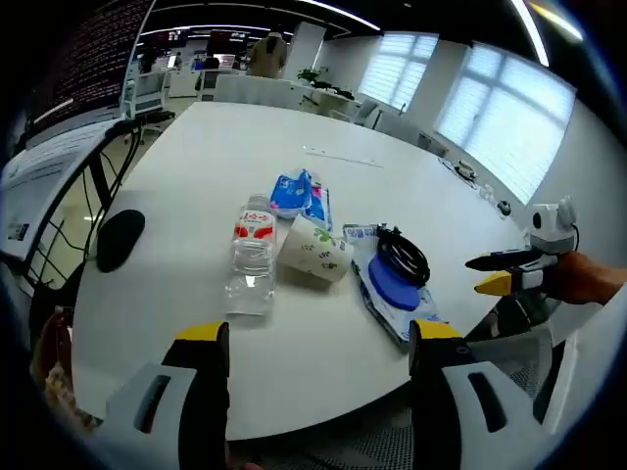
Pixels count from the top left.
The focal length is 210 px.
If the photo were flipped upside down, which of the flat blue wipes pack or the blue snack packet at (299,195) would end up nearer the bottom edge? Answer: the blue snack packet
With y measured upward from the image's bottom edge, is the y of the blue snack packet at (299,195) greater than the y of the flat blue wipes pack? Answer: yes
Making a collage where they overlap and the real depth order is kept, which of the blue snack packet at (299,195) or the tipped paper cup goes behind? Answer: the blue snack packet
